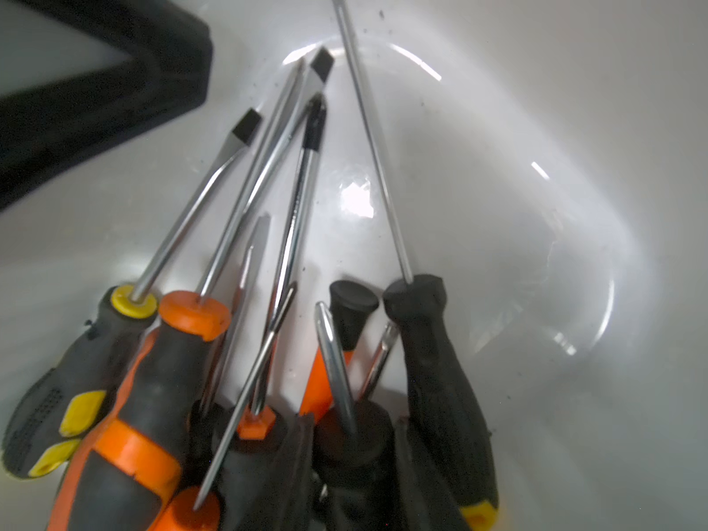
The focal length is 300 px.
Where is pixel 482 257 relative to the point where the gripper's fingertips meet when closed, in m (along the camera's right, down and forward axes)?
(0.043, -0.052, 0.002)

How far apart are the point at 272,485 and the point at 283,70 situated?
0.356 ft

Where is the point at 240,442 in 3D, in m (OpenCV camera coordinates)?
(-0.042, 0.060, 0.110)

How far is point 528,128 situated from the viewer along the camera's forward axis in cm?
8.5

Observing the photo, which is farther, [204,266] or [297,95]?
[204,266]

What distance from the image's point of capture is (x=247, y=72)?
95mm

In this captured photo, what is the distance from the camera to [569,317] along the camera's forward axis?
0.097 m

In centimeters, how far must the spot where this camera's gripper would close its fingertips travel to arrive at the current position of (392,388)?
2.8

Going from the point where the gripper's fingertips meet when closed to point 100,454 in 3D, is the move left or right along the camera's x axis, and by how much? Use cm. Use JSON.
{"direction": "left", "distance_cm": 7.4}

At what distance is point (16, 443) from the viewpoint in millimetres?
109

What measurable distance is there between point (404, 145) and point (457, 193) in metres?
0.022

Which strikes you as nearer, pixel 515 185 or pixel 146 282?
pixel 515 185

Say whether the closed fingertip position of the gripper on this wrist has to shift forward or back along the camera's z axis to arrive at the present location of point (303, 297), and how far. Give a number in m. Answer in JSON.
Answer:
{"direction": "forward", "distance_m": 0.018}

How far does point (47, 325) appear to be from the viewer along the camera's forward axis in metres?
0.112

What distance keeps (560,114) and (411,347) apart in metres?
0.074

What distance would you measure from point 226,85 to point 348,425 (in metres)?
0.105

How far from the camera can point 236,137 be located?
0.102 meters

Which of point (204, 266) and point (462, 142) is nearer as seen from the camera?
point (462, 142)

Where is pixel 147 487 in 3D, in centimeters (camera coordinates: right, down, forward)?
(-6.1, 6.1, 8.8)

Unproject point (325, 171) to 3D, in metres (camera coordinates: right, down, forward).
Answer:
(-0.009, -0.030, 0.101)

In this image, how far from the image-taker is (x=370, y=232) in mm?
103

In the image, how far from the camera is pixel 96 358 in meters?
0.112

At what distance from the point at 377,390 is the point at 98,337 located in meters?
0.108

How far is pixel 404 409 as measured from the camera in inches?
4.70

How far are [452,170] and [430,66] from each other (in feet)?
0.095
